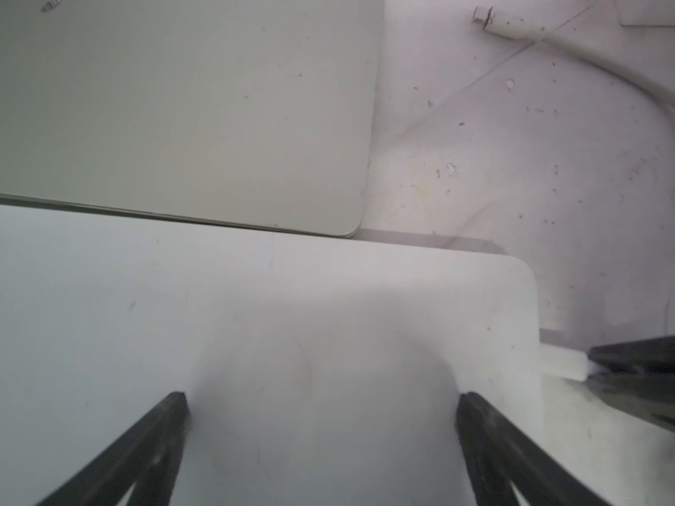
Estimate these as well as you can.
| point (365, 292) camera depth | 10.0 centimetres |
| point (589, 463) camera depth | 10.0 centimetres |
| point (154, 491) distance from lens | 7.5 centimetres |
